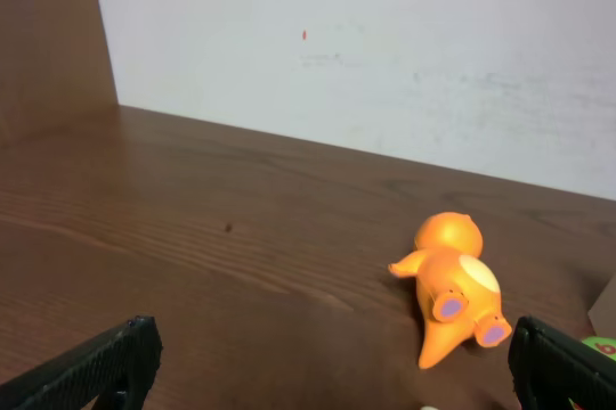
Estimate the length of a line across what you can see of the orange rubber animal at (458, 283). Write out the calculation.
Physical size ≈ 6.0 cm
Edge pixels: (416, 296), (492, 273)
Size in the image = √((492 - 416)² + (296 - 273)²) = 79 px
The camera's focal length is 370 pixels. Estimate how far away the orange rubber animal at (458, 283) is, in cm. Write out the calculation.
Distance from the camera = focal length · physical size / size in the image = 370 · 6.0 / 79 = 28.1 cm
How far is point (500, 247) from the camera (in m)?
0.437
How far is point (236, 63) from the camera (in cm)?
60.9
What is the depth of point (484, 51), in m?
0.518
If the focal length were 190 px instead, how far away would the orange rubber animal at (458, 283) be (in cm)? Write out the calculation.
Distance from the camera = focal length · physical size / size in the image = 190 · 6.0 / 79 = 14.4 cm
